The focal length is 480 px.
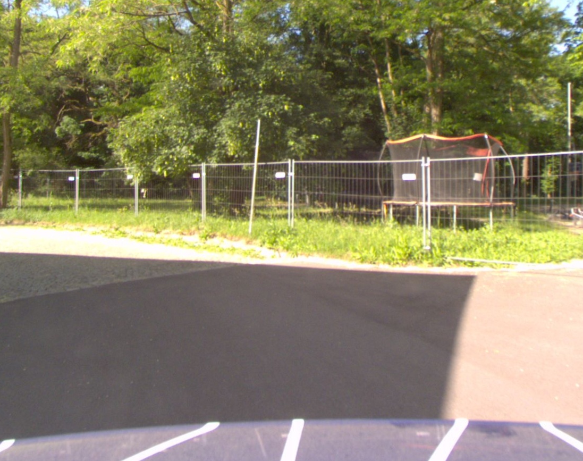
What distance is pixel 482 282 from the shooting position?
27.0 ft

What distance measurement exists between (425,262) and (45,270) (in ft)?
23.2

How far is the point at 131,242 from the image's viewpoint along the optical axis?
13.6 meters

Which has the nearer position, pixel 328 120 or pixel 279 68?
pixel 279 68

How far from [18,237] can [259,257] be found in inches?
330

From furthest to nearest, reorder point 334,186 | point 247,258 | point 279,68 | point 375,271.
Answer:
point 334,186, point 279,68, point 247,258, point 375,271

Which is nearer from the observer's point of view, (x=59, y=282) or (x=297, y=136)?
(x=59, y=282)

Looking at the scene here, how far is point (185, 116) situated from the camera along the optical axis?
14.9 m

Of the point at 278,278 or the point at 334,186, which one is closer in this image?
the point at 278,278

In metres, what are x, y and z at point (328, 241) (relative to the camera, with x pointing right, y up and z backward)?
(0.79, -0.19, -10.29)

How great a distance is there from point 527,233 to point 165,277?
11358 mm

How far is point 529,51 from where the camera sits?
24325 mm

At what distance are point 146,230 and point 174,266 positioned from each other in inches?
209

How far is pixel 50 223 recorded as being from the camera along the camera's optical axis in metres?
17.7

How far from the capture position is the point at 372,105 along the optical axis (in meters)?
27.2

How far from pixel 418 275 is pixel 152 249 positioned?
6.56m

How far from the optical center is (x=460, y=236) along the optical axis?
12944 millimetres

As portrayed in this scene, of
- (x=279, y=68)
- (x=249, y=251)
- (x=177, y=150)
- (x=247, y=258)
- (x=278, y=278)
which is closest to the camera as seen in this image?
(x=278, y=278)

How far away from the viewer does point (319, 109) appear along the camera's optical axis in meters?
15.5

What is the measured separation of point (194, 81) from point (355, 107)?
20.4m

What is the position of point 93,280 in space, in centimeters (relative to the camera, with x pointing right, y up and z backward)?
(-331, -80, -829)

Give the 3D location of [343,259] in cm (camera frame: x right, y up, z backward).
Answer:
(103, -54, -964)

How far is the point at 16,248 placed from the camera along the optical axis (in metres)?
12.2
